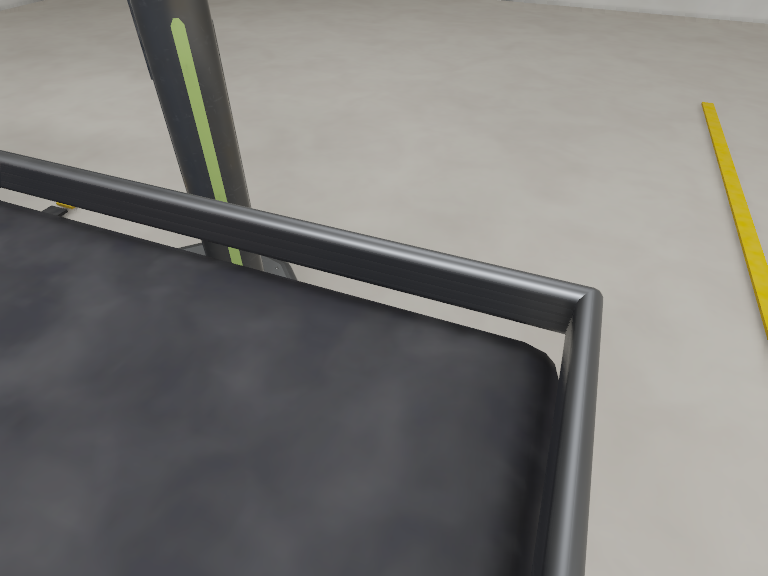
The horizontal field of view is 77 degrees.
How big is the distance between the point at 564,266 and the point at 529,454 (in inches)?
63.82

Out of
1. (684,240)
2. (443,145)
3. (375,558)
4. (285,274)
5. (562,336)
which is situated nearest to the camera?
(375,558)

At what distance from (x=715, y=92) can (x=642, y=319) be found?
7.554ft

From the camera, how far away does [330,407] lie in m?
0.177

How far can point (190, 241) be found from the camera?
176.9 centimetres

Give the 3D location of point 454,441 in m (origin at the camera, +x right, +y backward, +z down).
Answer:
(0.024, -0.167, 0.053)

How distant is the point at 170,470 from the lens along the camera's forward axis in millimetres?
159

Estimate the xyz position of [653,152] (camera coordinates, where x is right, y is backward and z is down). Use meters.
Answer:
(1.297, -2.339, -0.652)

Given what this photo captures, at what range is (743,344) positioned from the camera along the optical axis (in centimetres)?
141.3

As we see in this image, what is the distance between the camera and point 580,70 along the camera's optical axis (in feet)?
10.642

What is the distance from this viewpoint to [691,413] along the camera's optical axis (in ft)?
4.051

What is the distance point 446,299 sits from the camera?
213mm

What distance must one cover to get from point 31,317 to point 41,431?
2.56 inches

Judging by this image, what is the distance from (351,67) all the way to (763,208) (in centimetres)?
246.1

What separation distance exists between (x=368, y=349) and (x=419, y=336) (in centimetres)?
2.2

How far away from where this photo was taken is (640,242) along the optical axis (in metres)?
1.786

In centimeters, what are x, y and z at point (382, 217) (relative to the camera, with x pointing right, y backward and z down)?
(-0.6, -189.7, -27.5)

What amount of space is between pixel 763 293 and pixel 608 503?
3.232ft

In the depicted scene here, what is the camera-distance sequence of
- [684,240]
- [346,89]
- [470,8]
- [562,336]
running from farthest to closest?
[470,8] → [346,89] → [684,240] → [562,336]

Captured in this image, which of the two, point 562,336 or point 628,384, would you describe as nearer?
point 628,384

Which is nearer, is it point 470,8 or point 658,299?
point 658,299

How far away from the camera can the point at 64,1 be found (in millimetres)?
4650

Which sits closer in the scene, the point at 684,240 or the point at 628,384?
the point at 628,384
